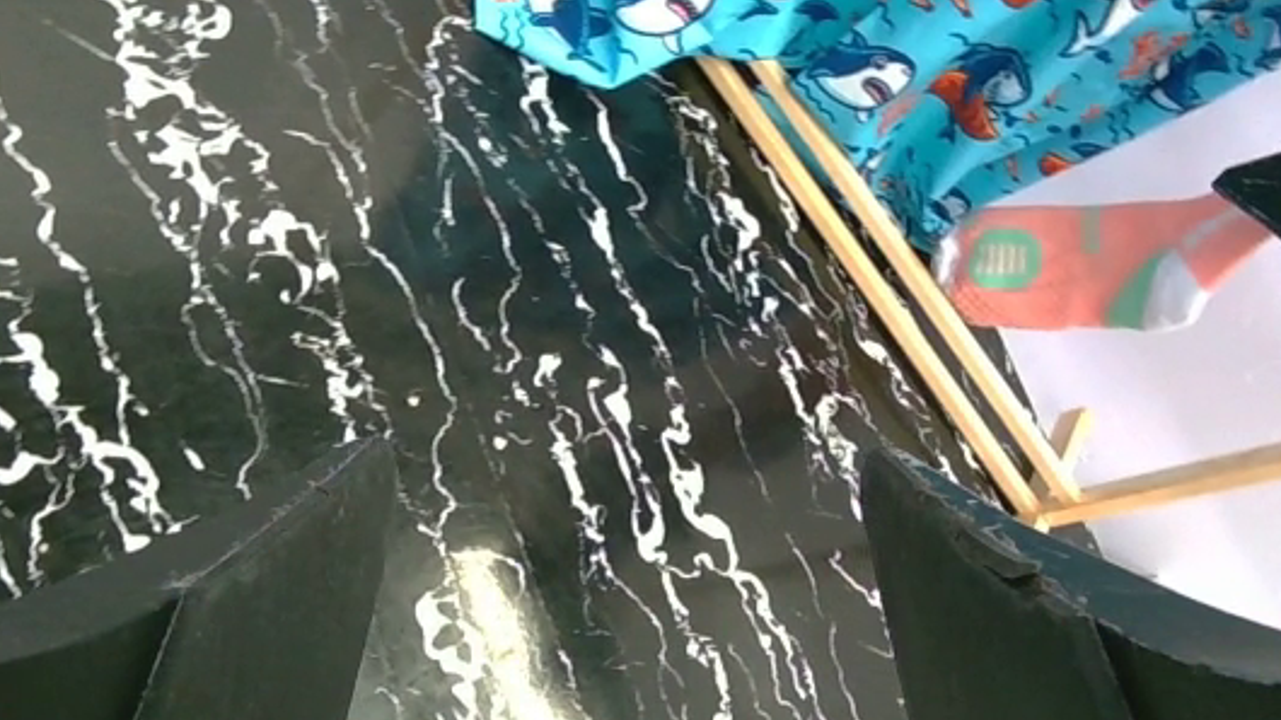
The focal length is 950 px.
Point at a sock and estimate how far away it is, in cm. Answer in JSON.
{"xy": [1127, 264], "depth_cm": 54.6}
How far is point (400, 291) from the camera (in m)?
0.47
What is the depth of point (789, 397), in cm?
61.4
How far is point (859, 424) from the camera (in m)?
0.65
